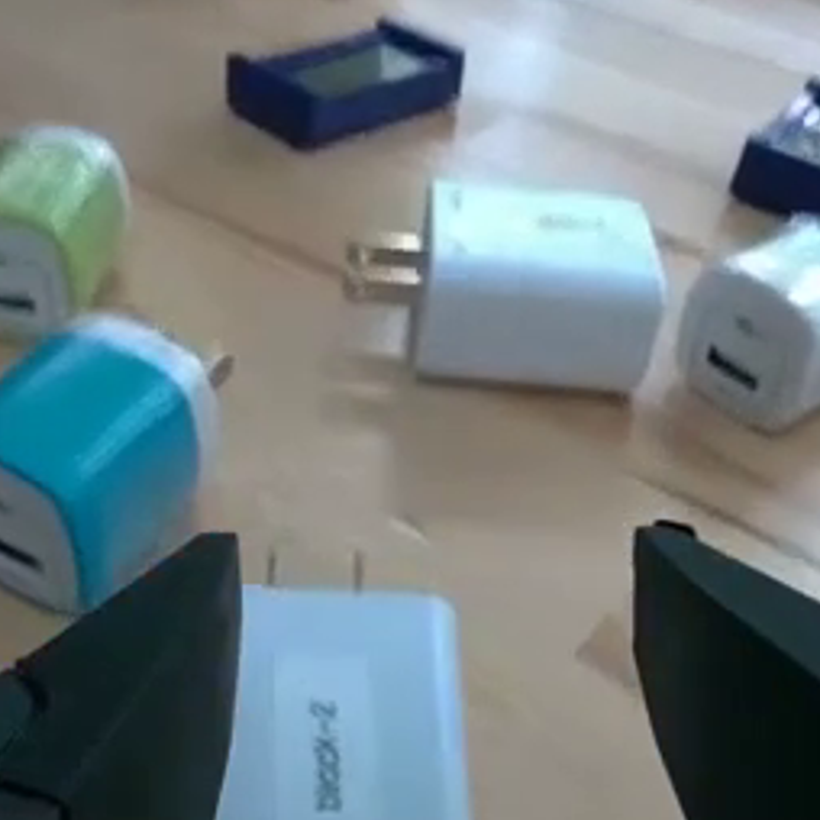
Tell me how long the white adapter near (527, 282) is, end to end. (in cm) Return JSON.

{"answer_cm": 6.2}

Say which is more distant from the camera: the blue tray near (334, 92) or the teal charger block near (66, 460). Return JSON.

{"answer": "blue tray"}

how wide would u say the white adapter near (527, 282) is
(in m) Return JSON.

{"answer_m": 0.039}

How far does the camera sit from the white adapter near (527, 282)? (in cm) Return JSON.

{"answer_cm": 19.2}

